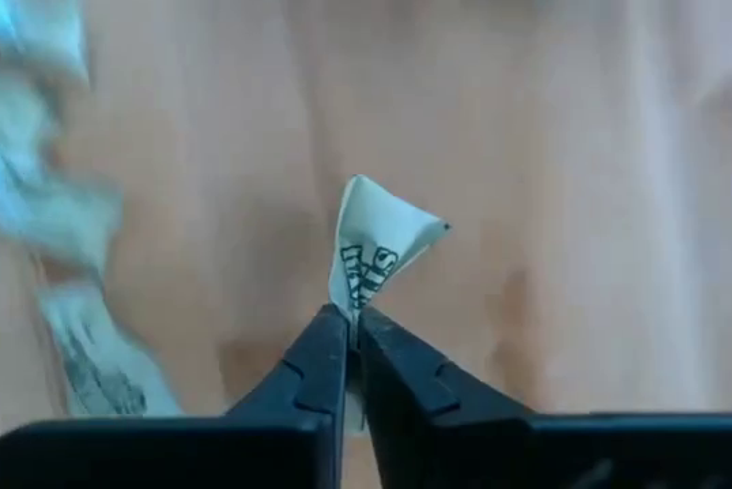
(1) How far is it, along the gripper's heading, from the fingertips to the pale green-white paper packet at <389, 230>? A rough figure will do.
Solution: roughly 1cm
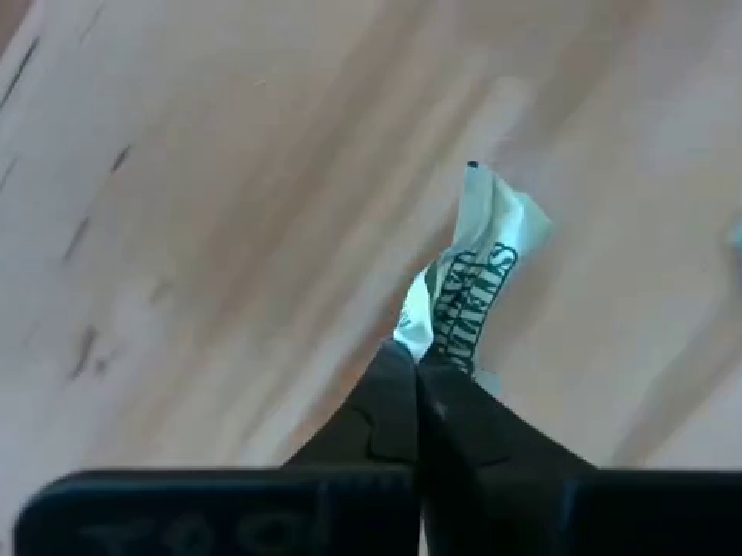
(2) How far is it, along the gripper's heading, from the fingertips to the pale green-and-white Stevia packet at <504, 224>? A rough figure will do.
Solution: roughly 2cm
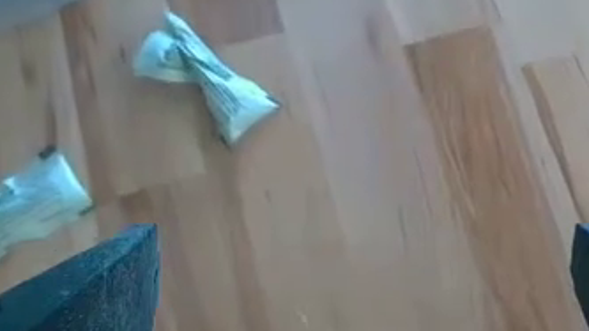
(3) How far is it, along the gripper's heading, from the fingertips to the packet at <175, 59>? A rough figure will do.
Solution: roughly 12cm
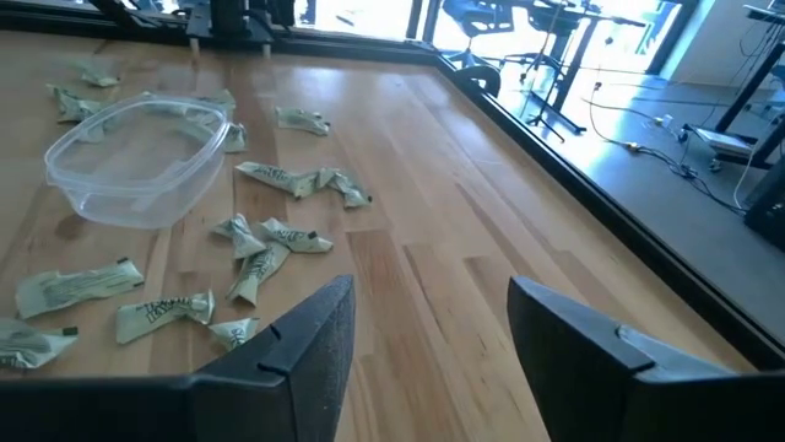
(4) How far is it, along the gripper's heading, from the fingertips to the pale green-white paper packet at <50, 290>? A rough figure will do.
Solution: roughly 11cm
